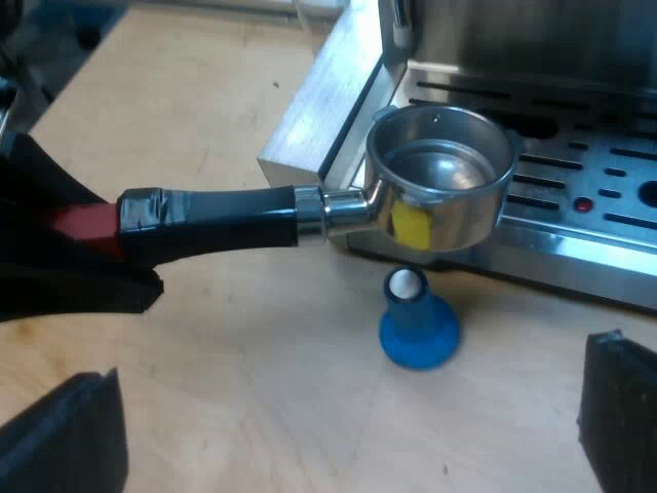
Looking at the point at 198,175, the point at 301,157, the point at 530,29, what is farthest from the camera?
the point at 198,175

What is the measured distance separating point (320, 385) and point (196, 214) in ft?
0.594

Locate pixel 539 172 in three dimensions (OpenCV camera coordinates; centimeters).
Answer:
(12.1, -5.2, 38.0)

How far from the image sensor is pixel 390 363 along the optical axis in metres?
0.397

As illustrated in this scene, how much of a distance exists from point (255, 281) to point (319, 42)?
0.219 meters

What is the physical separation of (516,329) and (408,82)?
0.612 ft

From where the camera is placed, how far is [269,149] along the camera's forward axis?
0.450m

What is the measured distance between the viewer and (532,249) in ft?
1.174

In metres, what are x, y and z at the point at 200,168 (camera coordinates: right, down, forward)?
(-0.115, -0.075, 0.529)

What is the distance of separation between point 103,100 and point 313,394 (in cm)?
38.0

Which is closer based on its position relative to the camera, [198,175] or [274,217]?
[274,217]

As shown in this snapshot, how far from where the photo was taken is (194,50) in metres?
0.615

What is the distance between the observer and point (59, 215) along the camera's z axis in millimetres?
259

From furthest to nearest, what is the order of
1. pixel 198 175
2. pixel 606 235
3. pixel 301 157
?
pixel 198 175 → pixel 301 157 → pixel 606 235

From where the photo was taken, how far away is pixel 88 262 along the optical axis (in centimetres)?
24.9

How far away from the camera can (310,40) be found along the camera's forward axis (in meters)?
0.539

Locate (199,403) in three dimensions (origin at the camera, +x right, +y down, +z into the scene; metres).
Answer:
(-0.091, 0.096, 0.414)

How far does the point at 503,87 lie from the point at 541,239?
12.1 cm

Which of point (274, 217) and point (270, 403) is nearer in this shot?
point (274, 217)

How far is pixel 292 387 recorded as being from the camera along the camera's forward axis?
0.404 m

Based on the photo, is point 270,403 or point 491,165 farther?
point 270,403

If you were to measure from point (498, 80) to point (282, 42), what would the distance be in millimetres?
243

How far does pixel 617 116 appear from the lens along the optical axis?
388 millimetres
